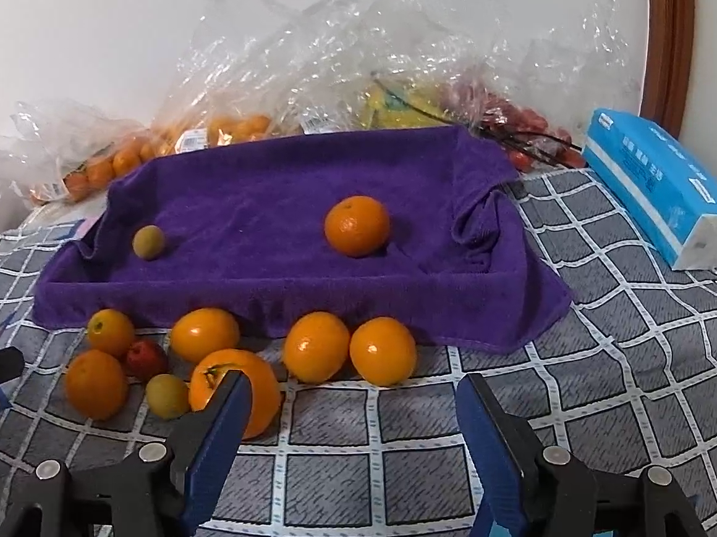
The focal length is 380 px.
Depth of the purple towel at (240, 215) from the viewer? (in centimeters) Reply in plain English.

The depth at the purple towel at (240, 215) is 30.7 cm.

In terms of distance to the camera, which is greater: the blue tissue pack at (639, 168) or the small red fruit at (144, 363)? Reply in plain English.

Measured from the camera, the farther of the blue tissue pack at (639, 168) and the small red fruit at (144, 363) is the blue tissue pack.

Does the orange at (381, 346) fit in 4 cm of space side to side?

yes

